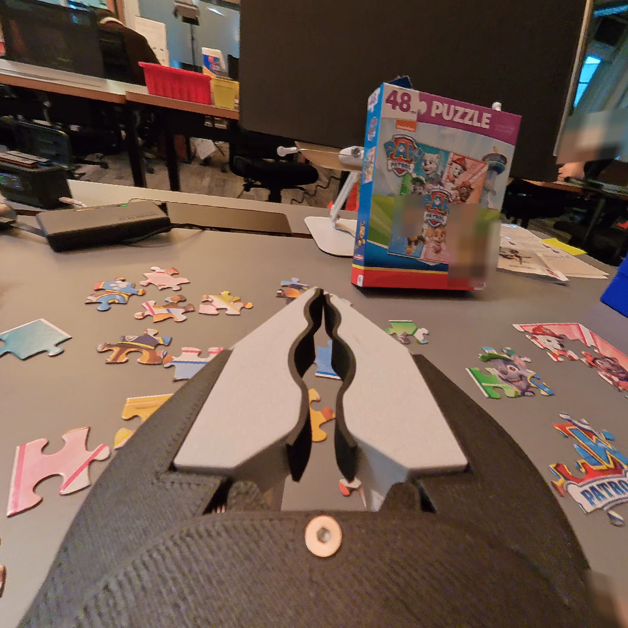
What is the direct line distance between the grey table at (240, 262) and the dark panel at (398, 40)? A rough figure will do.
326 millimeters.
What distance is there between the point at (324, 191) and the point at (153, 219)? A rough figure will do.
3451 millimeters.
How much distance separates the camera from the dark panel at (398, 40)? A rough figure will do.
375 millimeters.
Which of these is closer to the viewer: the point at (324, 191) or the grey table at (240, 262)?
The grey table at (240, 262).
